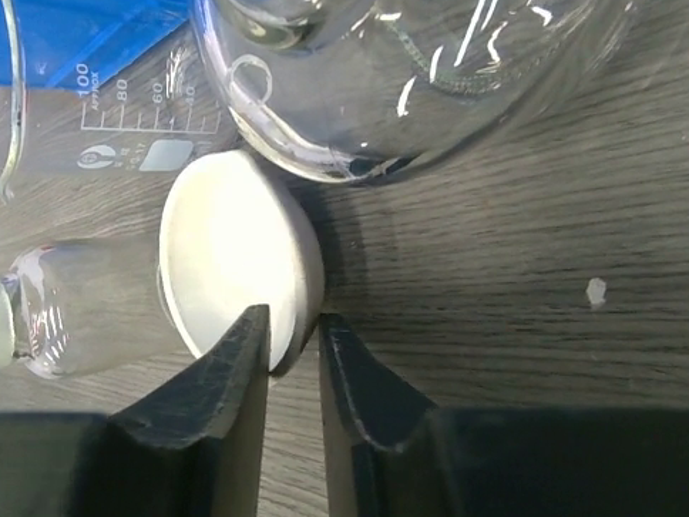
Prompt: Which object lies further away from the lens, the point at (127, 170) or the point at (318, 26)?
Response: point at (127, 170)

Prompt: Need depth of the point at (558, 247) from the camera. Use millimeters. Digits only.
Response: 113

Prompt: which is nearer, the point at (551, 63) or the point at (67, 361)
Response: point at (551, 63)

